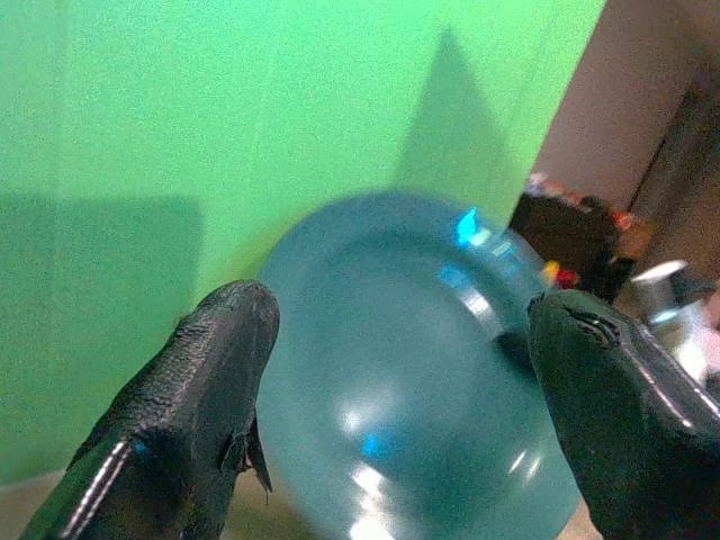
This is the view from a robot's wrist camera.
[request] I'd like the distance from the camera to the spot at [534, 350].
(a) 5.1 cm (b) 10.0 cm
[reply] b
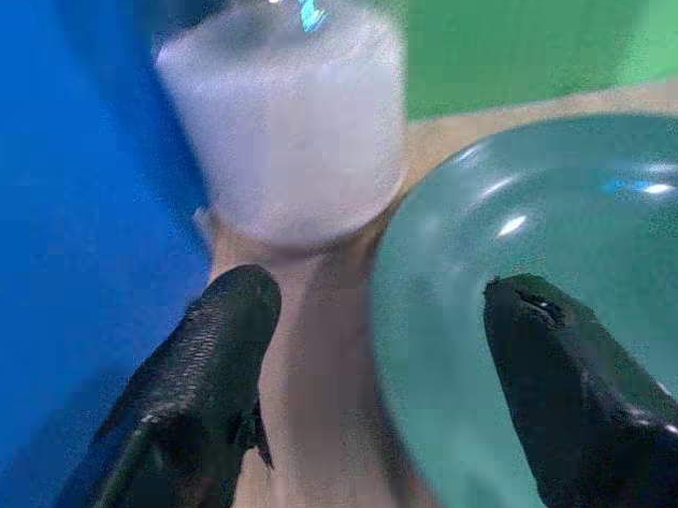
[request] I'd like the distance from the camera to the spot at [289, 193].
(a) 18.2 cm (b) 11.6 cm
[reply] a
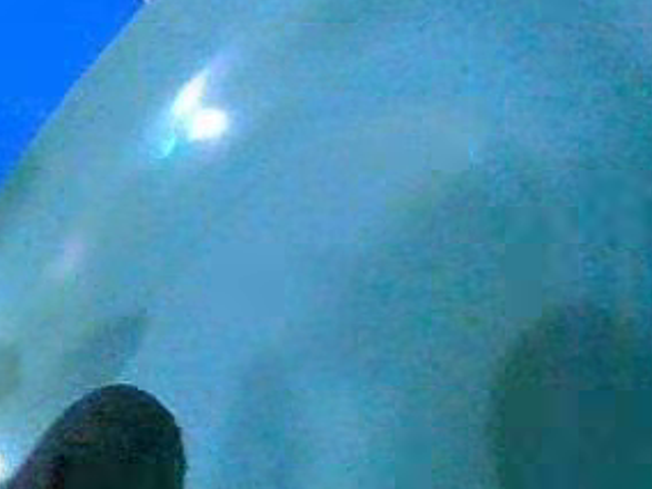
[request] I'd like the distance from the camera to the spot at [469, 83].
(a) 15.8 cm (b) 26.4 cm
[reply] a
